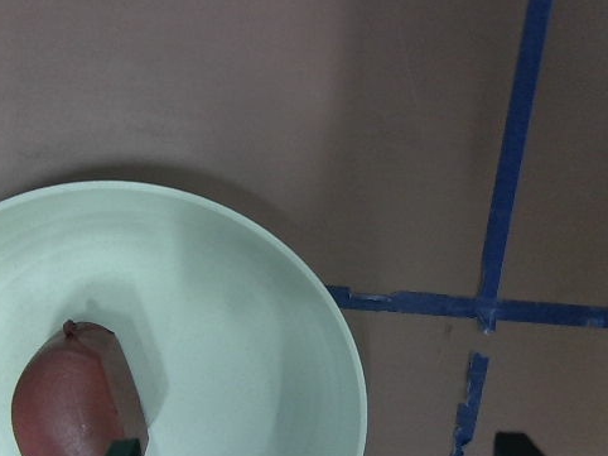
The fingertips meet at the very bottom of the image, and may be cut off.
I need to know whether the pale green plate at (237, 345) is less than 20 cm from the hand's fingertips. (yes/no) yes
